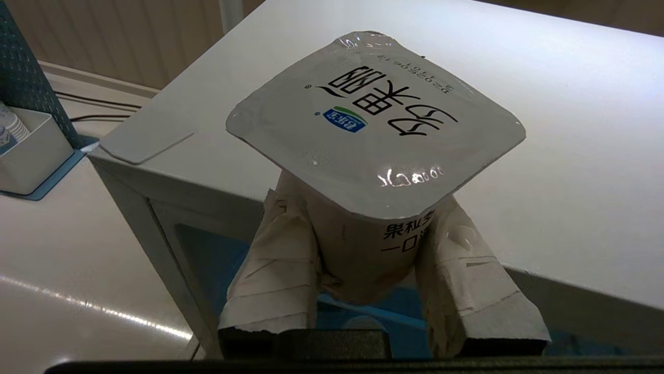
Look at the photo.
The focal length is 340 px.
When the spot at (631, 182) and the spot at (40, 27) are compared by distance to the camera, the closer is the spot at (631, 182).
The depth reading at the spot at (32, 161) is 67.1 cm.
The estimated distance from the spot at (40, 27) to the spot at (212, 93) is 105.5 cm.
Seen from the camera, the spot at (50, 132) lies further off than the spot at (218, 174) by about 55.0 cm.
